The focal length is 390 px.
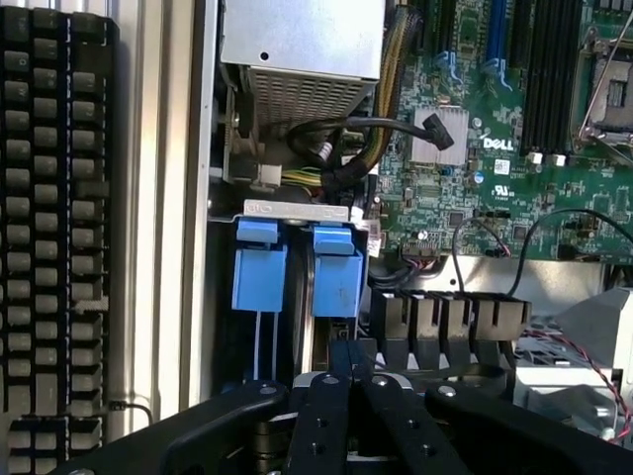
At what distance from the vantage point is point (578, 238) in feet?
1.10

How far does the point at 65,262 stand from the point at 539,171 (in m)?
0.37

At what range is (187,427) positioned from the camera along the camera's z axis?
0.277ft

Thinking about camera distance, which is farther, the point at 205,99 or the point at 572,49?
the point at 572,49

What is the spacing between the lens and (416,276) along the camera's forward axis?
0.32 m

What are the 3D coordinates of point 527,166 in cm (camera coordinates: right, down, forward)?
(17.8, -6.3, 32.6)

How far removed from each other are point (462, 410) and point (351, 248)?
0.08 m

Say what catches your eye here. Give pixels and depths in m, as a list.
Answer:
- keyboard (49,237): 0.272 m

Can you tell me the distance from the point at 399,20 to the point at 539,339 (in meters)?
0.25

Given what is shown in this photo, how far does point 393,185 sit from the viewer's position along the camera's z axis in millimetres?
313

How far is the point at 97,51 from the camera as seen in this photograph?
10.66 inches

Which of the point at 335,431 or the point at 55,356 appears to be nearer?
the point at 335,431

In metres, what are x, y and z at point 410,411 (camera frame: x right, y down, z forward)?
(0.022, 0.040, 0.090)

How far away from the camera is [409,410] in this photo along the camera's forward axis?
0.298 feet

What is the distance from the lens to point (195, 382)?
155 millimetres

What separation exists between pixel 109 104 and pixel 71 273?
0.409 ft

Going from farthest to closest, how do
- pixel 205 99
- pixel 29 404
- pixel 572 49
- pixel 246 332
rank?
pixel 572 49 → pixel 29 404 → pixel 246 332 → pixel 205 99

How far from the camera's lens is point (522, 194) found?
1.075ft
